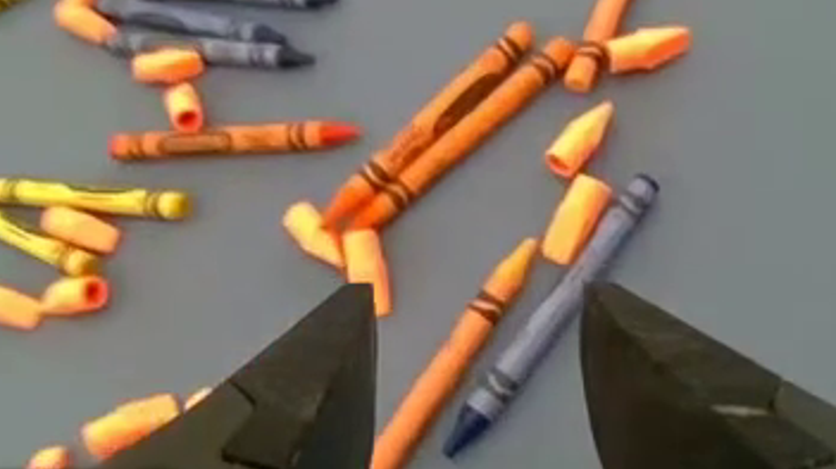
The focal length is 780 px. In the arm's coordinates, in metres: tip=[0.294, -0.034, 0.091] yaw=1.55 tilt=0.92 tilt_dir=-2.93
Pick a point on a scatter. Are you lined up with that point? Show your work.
Scatter: pixel (186, 105)
Spot straight below the gripper: (568, 462)
Offset right in the image ≈ -0.118 m
Offset up in the image ≈ 0.123 m
Image right, in the arm's axes = (cos(yaw), sin(yaw)) = (cos(1.55), sin(1.55)) = (0.021, 1.000)
Image up, in the arm's axes = (-sin(yaw), cos(yaw)) = (-1.000, 0.021)
Move = offset right × image right + offset up × image up = -0.118 × (0.021, 1.000) + 0.123 × (-1.000, 0.021) = (-0.125, -0.115) m
Goal = tip + move = (0.294, -0.034) + (-0.125, -0.115) = (0.169, -0.149) m
Length of the move = √((-0.125)² + (-0.115)²) = 0.170 m
Lined up (within 0.02 m)? 0.170 ≥ 0.02, so no
